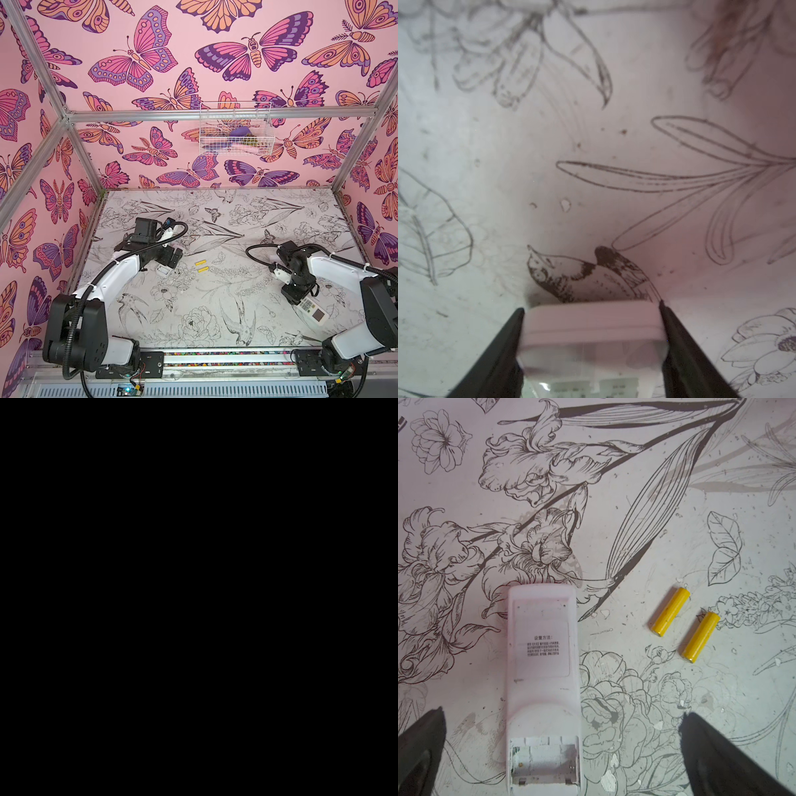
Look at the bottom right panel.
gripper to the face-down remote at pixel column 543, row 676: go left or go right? left
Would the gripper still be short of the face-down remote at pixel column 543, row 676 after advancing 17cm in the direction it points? no
